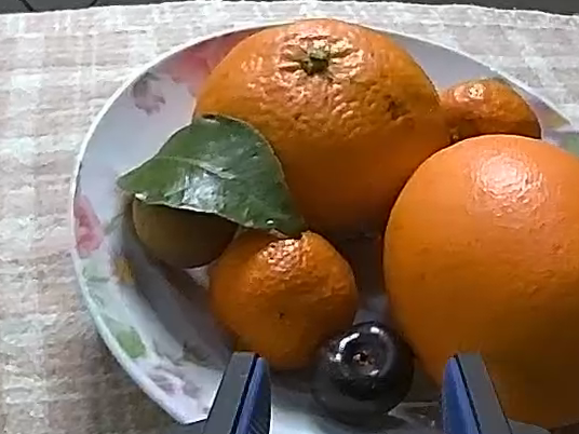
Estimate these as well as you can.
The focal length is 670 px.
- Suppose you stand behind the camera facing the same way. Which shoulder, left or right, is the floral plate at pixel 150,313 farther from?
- right
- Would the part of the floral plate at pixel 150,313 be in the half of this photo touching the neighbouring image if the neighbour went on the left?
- yes
